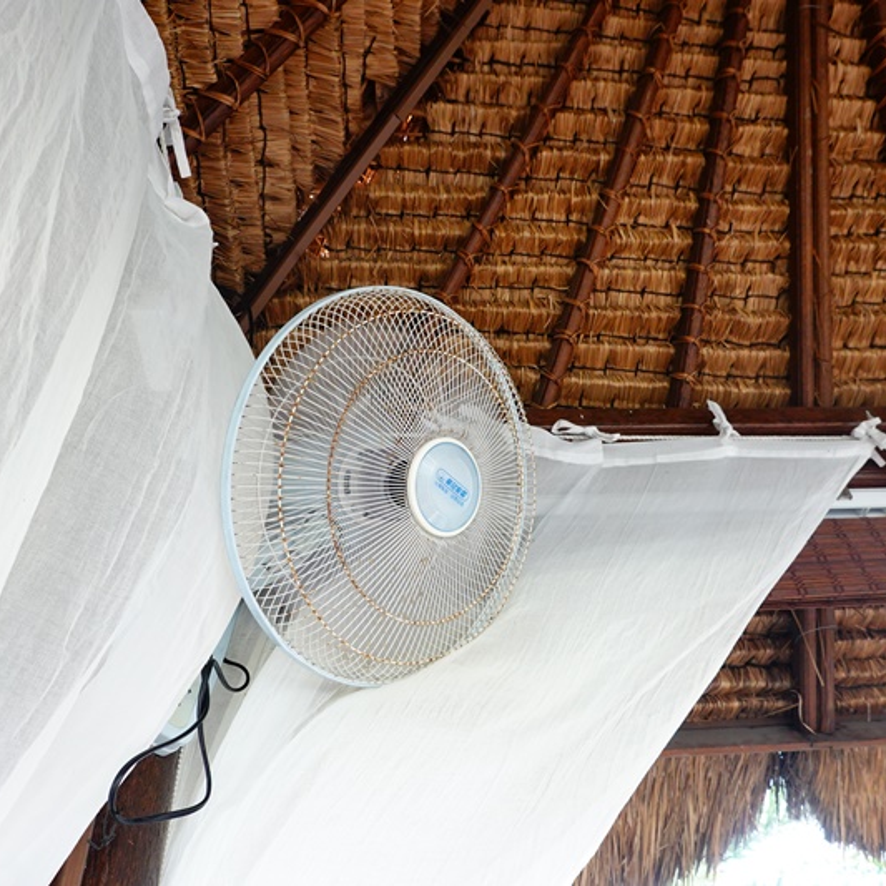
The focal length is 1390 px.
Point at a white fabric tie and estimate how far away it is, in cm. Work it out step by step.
Position in the image: (177, 137)
Opposite edges: (167, 97), (185, 177)
Span in the image = √((185 − 167)² + (177 − 97)²) = 82 px
Physical span ≈ 10.3 cm
Depth = focal length × physical span ÷ span in the image = 1390 × 10.3 ÷ 82 = 174.6 cm
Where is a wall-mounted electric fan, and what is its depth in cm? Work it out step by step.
Position in the image: (376, 486)
Opposite edges: (369, 685), (386, 286)
Span in the image = √((386 − 369)² + (685 − 286)²) = 399 px
Physical span ≈ 47.6 cm
Depth = focal length × physical span ÷ span in the image = 1390 × 47.6 ÷ 399 = 165.8 cm
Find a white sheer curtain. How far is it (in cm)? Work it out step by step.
Position in the image: (521, 682)
Opposite edges: (172, 881), (865, 443)
Span in the image = √((865 − 172)² + (881 − 443)²) = 820 px
Physical span ≈ 103.0 cm
Depth = focal length × physical span ÷ span in the image = 1390 × 103.0 ÷ 820 = 174.6 cm
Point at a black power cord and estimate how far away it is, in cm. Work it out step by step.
Position in the image: (177, 740)
Opposite edges: (102, 848), (238, 662)
Span in the image = √((238 − 102)² + (848 − 662)²) = 230 px
Physical span ≈ 28.0 cm
Depth = focal length × physical span ÷ span in the image = 1390 × 28.0 ÷ 230 = 169.2 cm
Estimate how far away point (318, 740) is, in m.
1.672
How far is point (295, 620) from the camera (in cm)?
158.5
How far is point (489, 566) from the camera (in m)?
1.845
